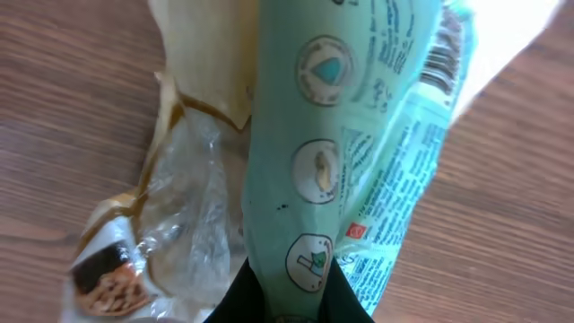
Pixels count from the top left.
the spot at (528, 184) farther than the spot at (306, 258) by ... 8 cm
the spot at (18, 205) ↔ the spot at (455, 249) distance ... 24 cm
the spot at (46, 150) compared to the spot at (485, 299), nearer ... the spot at (46, 150)
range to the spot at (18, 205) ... 16 cm
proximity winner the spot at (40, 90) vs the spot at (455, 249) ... the spot at (40, 90)
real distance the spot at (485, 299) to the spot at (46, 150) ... 26 cm
